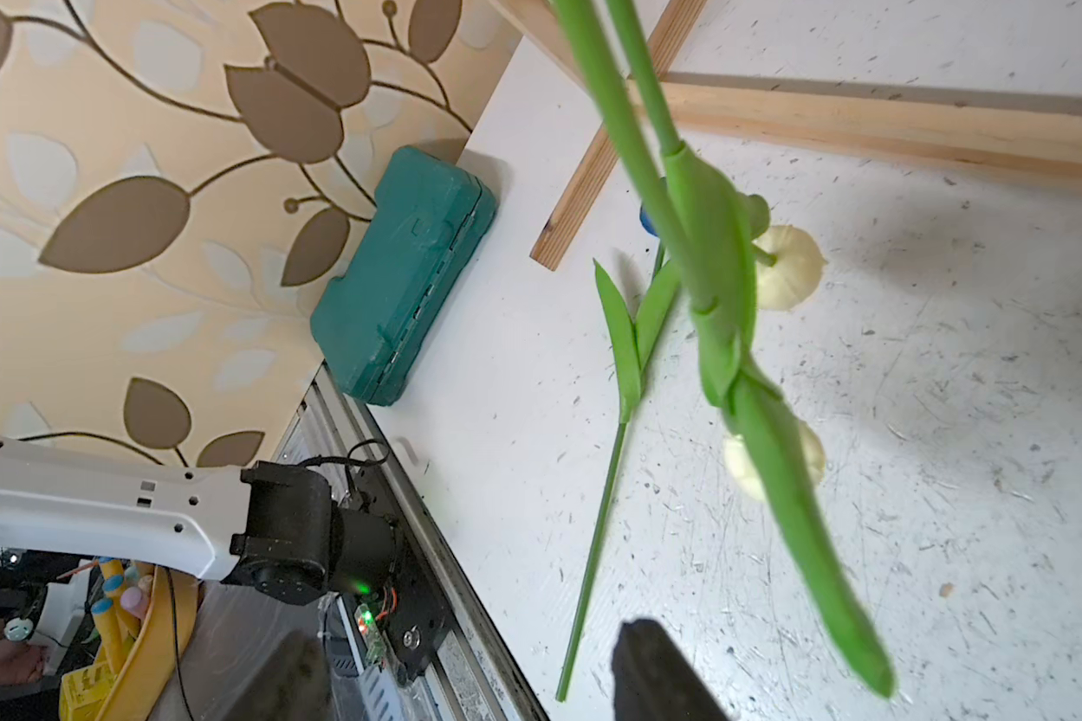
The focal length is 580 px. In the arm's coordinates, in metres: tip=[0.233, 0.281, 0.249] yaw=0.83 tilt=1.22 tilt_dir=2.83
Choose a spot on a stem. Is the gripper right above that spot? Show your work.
Stem: pixel (610, 486)
Where the gripper would land: (912, 705)
Gap right in the image: about -0.127 m
Gap up in the image: about 0.113 m
Image right, in the arm's axes = (cos(yaw), sin(yaw)) = (cos(0.83), sin(0.83)) = (0.675, 0.738)
Image up, in the arm's axes = (-sin(yaw), cos(yaw)) = (-0.738, 0.675)
Move = gap right * image right + gap up * image up = -0.127 * (0.675, 0.738) + 0.113 * (-0.738, 0.675) = (-0.169, -0.017) m
New position = tip + move = (0.233, 0.281) + (-0.169, -0.017) = (0.064, 0.264) m
Distance to move = sqrt((-0.169)^2 + (-0.017)^2) = 0.170 m
Lined up (within 0.02 m)? 0.170 >= 0.02, so no
